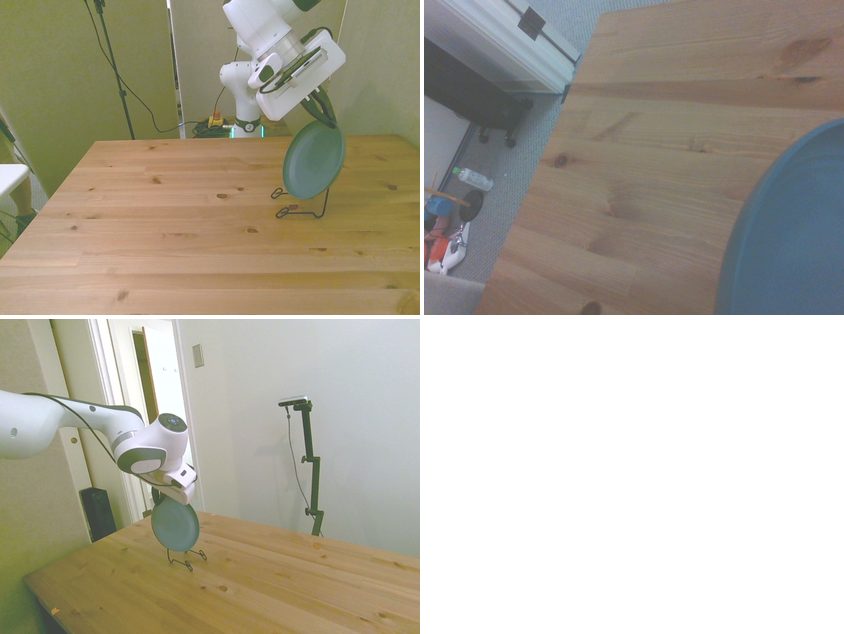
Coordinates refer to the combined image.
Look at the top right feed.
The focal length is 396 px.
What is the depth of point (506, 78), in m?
2.225
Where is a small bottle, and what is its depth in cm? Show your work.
Position in the image: (473, 179)
Edge pixels: (454, 169), (491, 187)
Span in pixels = √((491 − 454)² + (187 − 169)²) = 41 px
Real span ≈ 20.2 cm
Depth = focal length × real span ÷ span in pixels = 396 × 20.2 ÷ 41 = 195.1 cm
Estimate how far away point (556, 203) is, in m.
0.543
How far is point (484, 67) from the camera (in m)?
2.195
